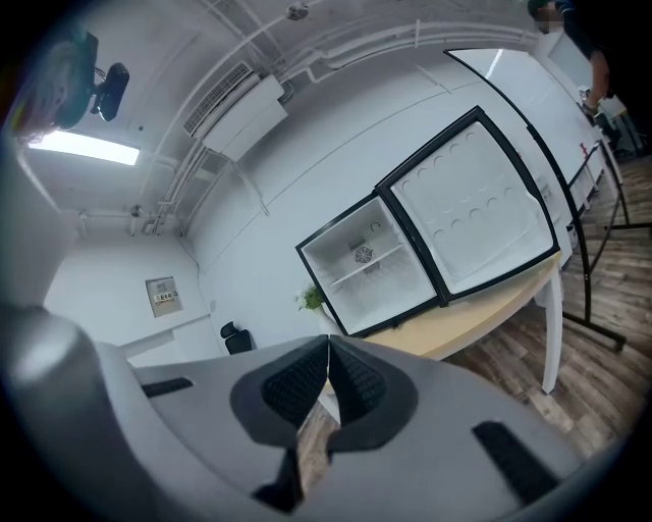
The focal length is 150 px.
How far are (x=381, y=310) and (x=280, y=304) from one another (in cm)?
126.3

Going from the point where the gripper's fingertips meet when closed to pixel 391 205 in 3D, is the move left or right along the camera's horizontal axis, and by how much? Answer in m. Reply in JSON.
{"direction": "right", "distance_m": 0.205}

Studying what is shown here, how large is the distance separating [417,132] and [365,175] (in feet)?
2.33

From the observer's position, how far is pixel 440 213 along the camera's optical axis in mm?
372

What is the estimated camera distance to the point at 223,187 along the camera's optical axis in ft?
6.17

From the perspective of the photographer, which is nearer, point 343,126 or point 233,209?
point 343,126

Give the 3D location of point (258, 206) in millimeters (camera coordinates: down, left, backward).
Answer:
(-648, 849, -1686)

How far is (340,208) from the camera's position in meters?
1.37

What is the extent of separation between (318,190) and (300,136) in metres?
0.78

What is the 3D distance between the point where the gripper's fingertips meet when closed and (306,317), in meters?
1.54

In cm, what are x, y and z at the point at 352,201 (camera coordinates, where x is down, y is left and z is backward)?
(-53.8, -21.6, -133.2)

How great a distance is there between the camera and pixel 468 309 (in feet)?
1.15

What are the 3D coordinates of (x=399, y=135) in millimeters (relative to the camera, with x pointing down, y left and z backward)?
(-1201, -676, -1150)

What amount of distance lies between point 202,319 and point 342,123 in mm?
3254

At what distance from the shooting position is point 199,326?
1812mm

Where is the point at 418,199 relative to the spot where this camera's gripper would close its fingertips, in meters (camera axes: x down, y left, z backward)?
(-0.235, -0.271, -0.294)

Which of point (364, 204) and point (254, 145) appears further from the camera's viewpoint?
point (254, 145)

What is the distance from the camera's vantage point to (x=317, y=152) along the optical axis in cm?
142.6

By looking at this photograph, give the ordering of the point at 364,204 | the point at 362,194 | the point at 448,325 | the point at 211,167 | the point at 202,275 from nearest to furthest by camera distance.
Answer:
1. the point at 448,325
2. the point at 364,204
3. the point at 362,194
4. the point at 211,167
5. the point at 202,275

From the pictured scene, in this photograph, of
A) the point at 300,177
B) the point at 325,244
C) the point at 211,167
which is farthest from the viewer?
the point at 211,167

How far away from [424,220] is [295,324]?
156.5cm

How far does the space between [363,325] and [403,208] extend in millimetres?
474

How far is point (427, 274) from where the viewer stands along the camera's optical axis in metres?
0.47

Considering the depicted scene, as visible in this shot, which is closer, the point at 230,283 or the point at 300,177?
the point at 300,177

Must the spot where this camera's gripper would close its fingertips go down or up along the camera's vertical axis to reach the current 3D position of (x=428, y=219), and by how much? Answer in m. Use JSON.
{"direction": "up", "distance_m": 0.173}

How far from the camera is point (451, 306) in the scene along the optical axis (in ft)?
1.39

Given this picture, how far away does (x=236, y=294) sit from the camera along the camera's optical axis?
6.111 ft
